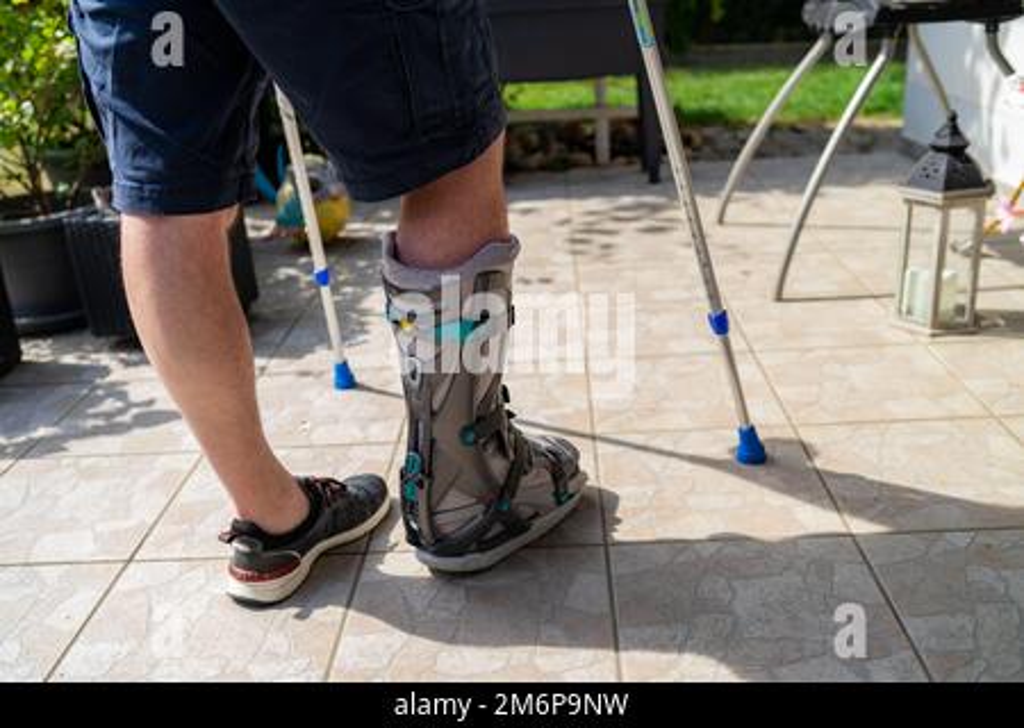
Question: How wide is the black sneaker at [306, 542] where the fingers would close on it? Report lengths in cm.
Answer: Something like 10.7 cm.

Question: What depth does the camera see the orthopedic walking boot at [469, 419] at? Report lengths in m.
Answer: Its depth is about 1.828 m.

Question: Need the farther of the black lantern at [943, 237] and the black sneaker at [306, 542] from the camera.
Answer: The black lantern, I'd say.

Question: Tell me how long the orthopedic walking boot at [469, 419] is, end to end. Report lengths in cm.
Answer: close to 43.5 cm

